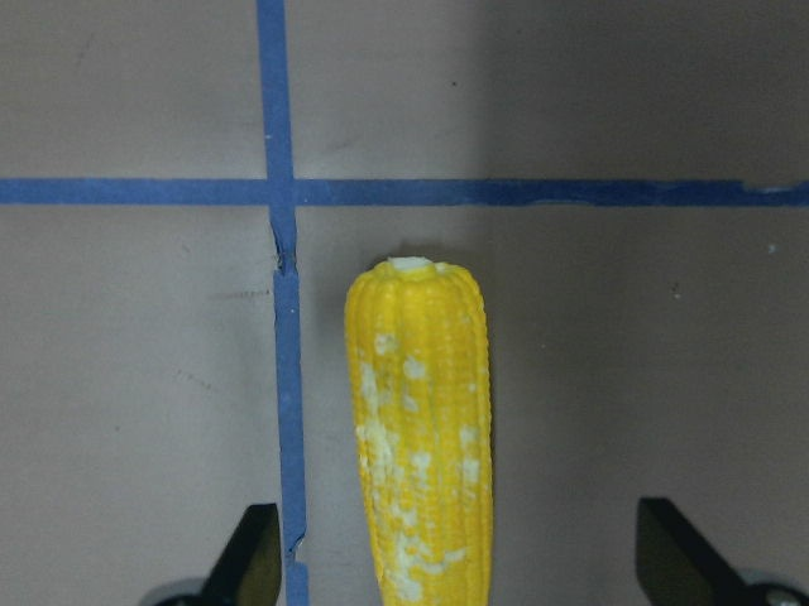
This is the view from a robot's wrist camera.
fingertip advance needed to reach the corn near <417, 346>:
0.030 m
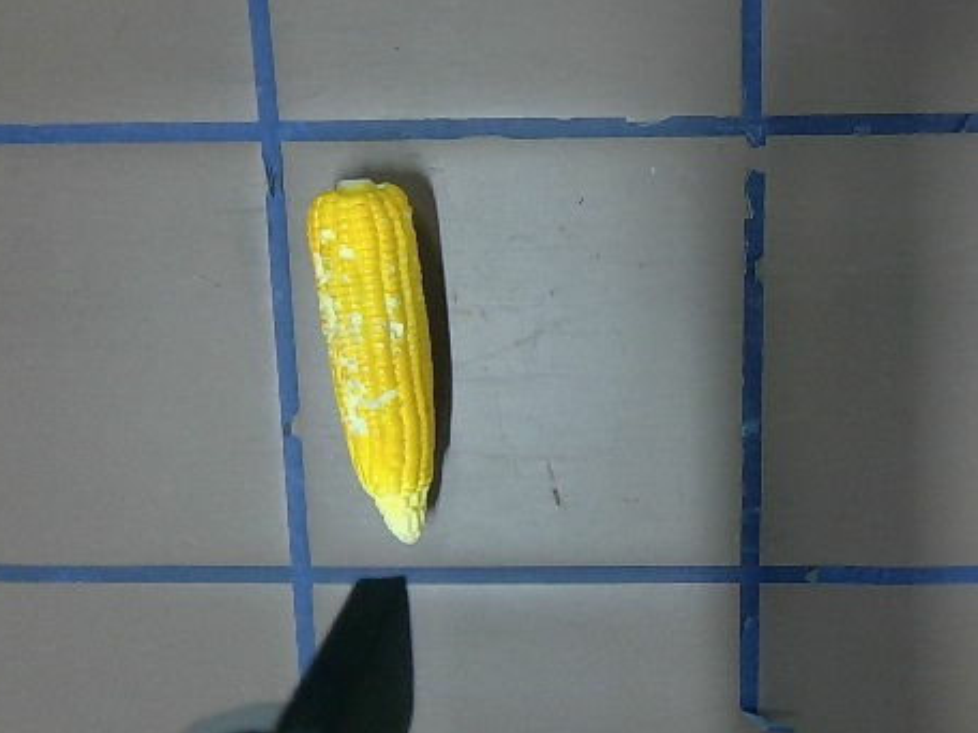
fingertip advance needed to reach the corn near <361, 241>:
0.297 m
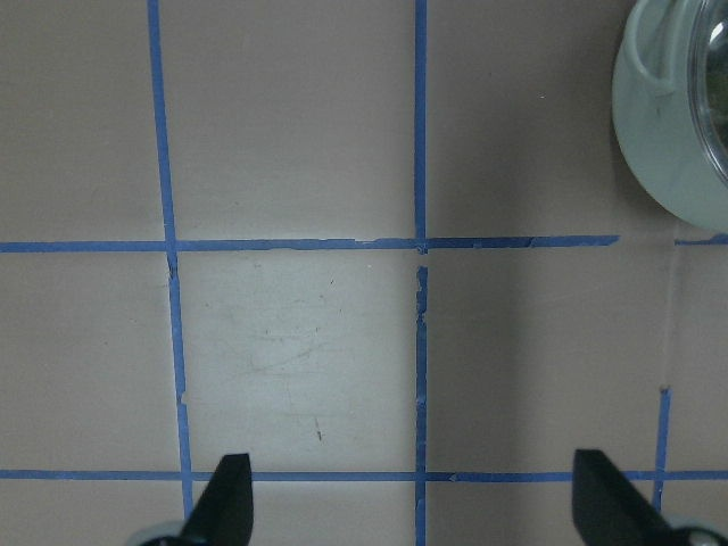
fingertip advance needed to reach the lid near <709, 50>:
0.217 m
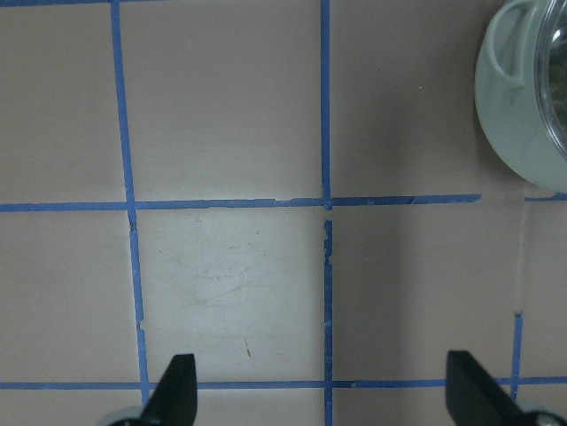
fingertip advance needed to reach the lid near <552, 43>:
0.210 m
